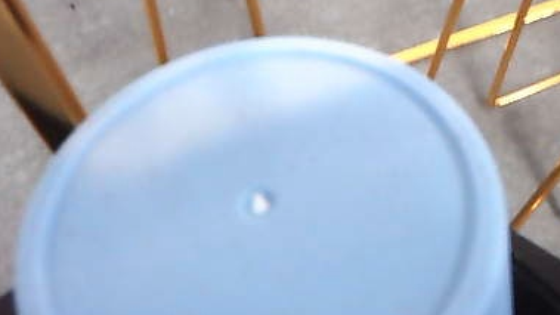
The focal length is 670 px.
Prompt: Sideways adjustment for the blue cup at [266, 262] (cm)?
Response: left 0.4 centimeters

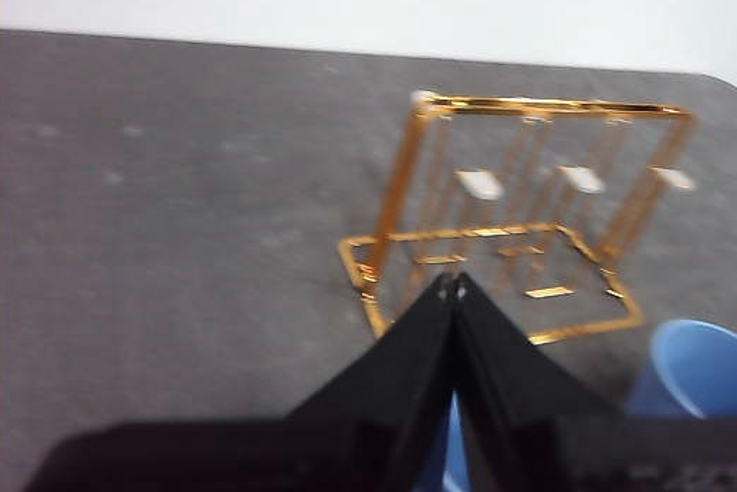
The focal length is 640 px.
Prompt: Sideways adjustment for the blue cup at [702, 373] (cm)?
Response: right 15.4 centimeters

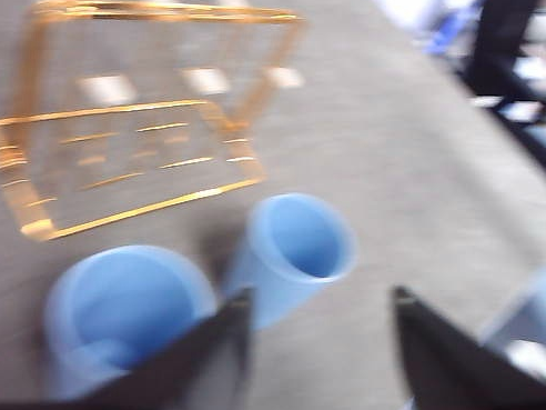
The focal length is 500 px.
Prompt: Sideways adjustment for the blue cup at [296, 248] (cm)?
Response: left 2.4 centimeters

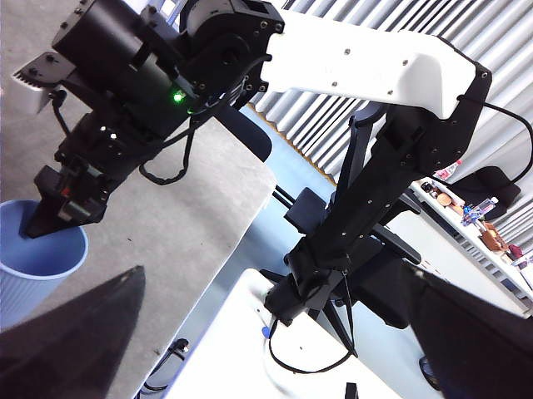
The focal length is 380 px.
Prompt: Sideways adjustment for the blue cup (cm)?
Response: left 23.2 centimeters

